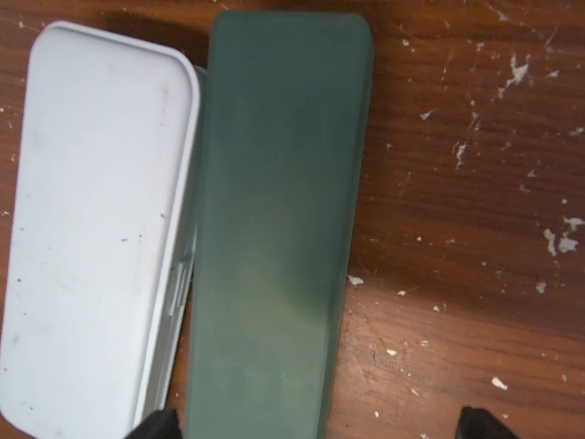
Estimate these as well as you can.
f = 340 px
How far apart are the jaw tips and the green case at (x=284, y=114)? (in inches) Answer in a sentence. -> The green case at (x=284, y=114) sits 4.3 inches from the gripper's fingertips.
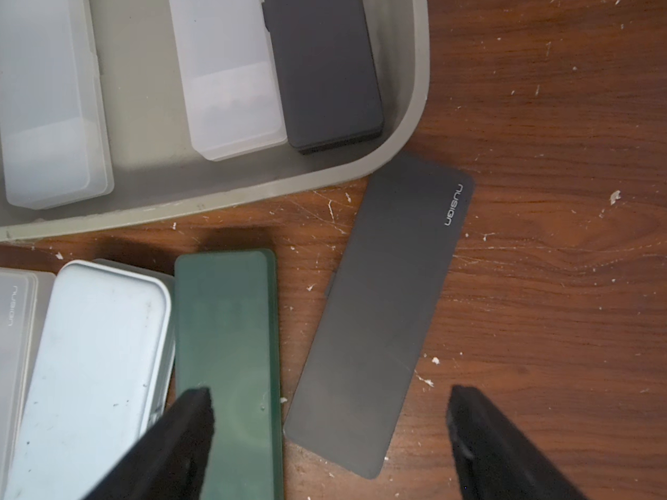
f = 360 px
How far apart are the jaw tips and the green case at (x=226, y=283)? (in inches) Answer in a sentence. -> The green case at (x=226, y=283) sits 6.5 inches from the gripper's fingertips.
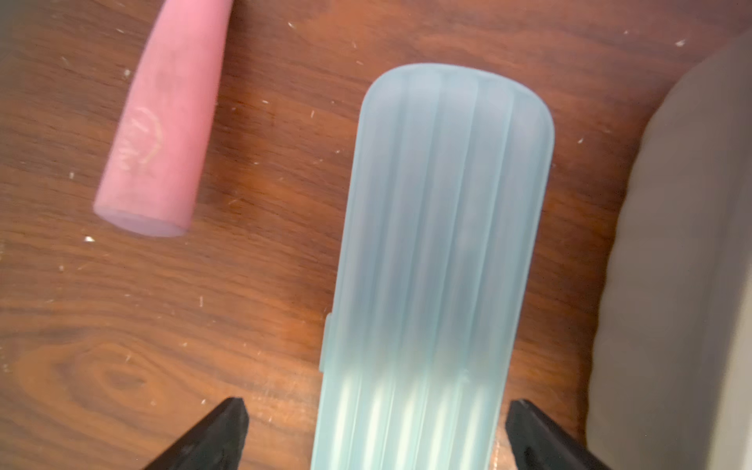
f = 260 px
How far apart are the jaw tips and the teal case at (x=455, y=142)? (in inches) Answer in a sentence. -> The teal case at (x=455, y=142) sits 3.9 inches from the gripper's fingertips.
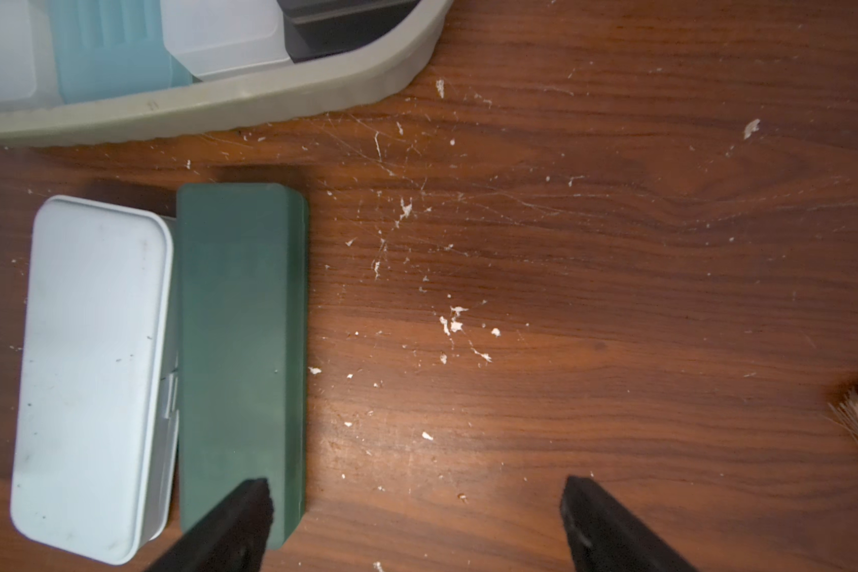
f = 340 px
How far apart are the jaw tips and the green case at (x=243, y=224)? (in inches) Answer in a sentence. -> The green case at (x=243, y=224) sits 6.4 inches from the gripper's fingertips.
